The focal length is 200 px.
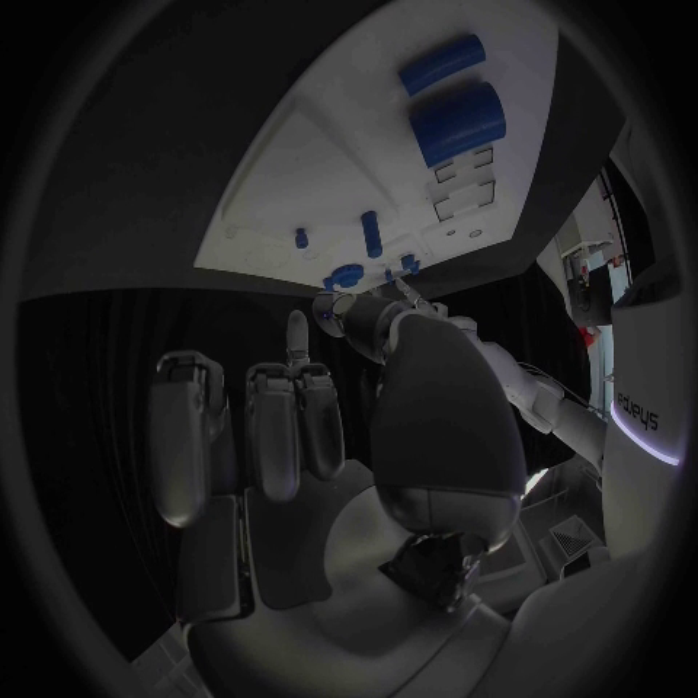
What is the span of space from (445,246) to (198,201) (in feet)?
1.191

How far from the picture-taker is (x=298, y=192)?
0.466 ft

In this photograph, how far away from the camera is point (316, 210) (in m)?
0.168

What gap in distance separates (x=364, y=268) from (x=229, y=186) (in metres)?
0.272

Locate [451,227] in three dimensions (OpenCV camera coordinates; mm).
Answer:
(158, -142, 243)

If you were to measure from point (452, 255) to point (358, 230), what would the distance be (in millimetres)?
254

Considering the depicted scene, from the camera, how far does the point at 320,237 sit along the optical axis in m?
0.213

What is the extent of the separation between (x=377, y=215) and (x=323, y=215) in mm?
59

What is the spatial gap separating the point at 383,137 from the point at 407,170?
0.046 metres

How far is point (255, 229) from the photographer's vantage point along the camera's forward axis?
0.169 m

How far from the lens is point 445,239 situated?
0.276 meters

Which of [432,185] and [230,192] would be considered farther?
[432,185]

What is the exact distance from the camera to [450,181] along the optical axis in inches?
5.76

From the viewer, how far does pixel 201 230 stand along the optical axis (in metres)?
0.168

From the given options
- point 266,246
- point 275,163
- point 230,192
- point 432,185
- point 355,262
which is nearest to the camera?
point 275,163

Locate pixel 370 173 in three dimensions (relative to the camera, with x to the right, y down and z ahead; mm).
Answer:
(23, -123, 147)

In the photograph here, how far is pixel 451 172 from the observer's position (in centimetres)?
13.7

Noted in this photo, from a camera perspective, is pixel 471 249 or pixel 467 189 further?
pixel 471 249

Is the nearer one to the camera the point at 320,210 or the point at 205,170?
the point at 205,170

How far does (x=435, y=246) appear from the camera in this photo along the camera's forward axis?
11.83 inches

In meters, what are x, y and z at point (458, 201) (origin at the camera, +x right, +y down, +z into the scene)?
(0.124, -0.127, 0.169)

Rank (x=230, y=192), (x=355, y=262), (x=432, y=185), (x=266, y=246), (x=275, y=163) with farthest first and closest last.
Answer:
(x=355, y=262) > (x=266, y=246) > (x=432, y=185) > (x=230, y=192) > (x=275, y=163)

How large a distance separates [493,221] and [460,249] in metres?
0.102
